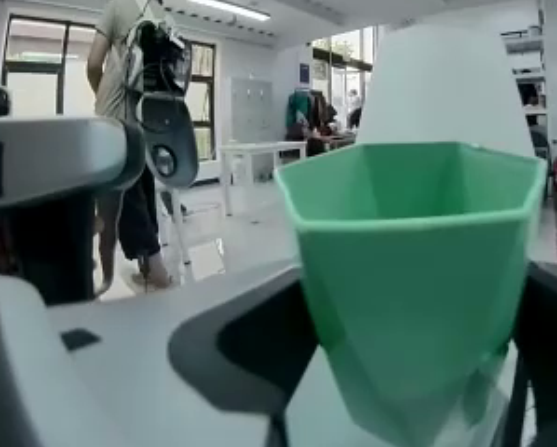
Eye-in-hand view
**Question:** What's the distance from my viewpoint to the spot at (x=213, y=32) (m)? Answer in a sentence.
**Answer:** The camera sees the spot at (x=213, y=32) at a depth of 4.922 m.

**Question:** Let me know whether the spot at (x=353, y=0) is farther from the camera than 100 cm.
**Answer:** Yes

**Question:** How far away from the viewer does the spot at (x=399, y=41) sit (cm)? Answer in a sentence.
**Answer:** The depth of the spot at (x=399, y=41) is 20.6 cm.

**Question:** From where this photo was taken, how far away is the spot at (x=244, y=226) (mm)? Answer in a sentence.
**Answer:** In this image, the depth of the spot at (x=244, y=226) is roughly 3292 mm.

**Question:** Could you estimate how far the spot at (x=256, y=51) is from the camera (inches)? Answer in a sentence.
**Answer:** The spot at (x=256, y=51) appears at a camera distance of 210.2 in.

